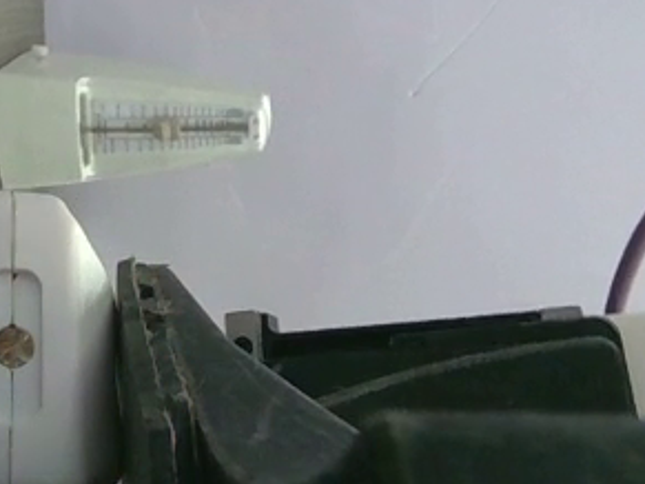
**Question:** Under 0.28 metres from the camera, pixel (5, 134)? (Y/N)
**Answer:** N

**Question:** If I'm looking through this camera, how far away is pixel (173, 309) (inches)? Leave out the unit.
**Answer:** 5

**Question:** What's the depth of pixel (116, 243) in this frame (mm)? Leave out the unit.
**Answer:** 857

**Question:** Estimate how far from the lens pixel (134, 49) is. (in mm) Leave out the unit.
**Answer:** 814

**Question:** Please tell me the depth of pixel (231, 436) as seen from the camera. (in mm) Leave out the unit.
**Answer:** 79

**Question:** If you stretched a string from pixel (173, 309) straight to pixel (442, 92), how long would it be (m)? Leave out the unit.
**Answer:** 0.72

